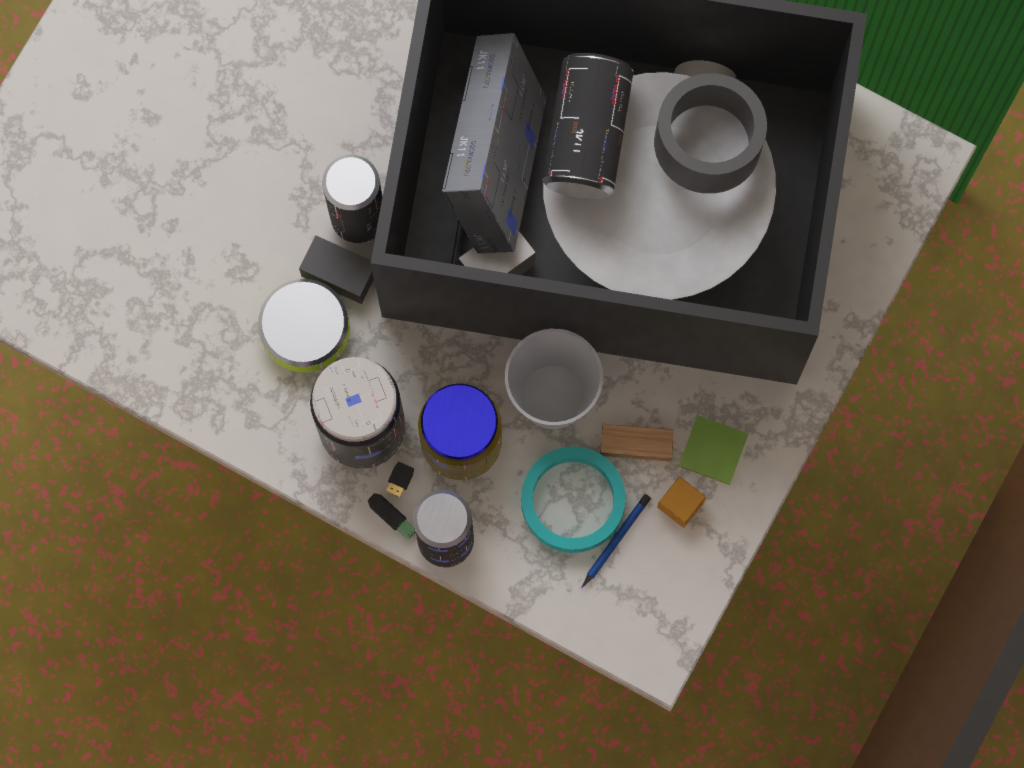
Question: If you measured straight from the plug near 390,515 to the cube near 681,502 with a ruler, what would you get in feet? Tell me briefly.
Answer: 0.9ft

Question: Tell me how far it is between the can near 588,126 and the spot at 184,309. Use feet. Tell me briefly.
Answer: ~1.5ft

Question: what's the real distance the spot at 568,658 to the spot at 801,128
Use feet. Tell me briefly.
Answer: They're about 2.8ft apart.

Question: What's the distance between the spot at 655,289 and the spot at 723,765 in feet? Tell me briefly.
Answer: Roughly 3.0ft in a straight line.

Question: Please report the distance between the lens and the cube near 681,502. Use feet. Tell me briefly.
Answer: The depth is 9.5ft.

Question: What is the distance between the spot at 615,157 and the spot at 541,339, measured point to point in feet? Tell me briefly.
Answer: About 0.6ft apart.

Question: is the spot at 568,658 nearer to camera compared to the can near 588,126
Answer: no

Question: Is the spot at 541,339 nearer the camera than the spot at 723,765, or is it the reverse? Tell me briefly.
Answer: The spot at 541,339 is nearer the lens.

